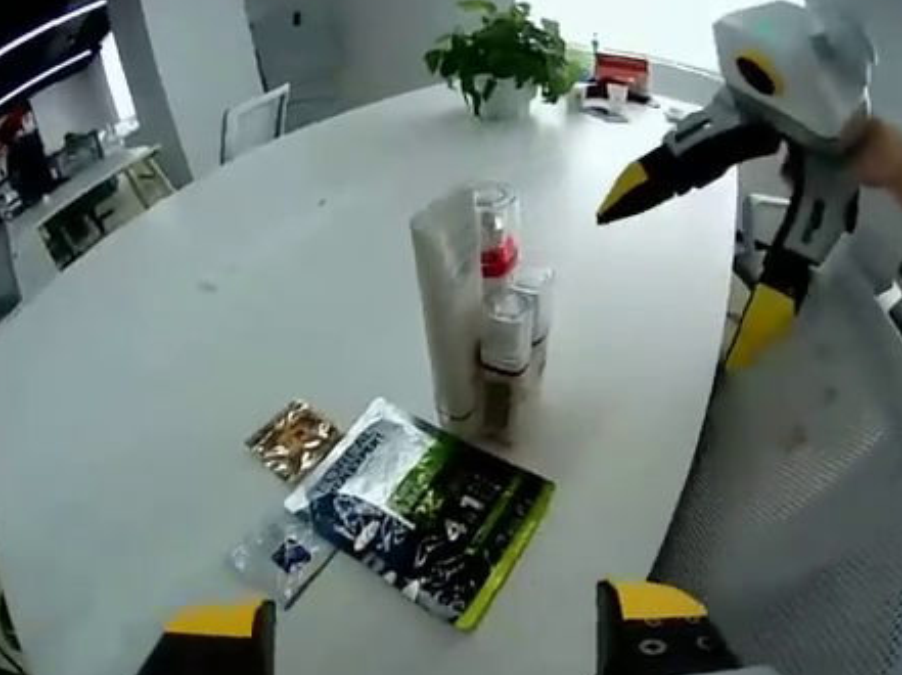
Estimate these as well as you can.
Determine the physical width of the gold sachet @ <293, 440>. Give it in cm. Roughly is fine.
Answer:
6
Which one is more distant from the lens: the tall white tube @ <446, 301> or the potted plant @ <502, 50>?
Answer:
potted plant
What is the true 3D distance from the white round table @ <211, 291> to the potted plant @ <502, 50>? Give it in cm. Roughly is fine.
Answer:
84
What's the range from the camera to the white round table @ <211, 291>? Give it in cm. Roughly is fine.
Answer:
52
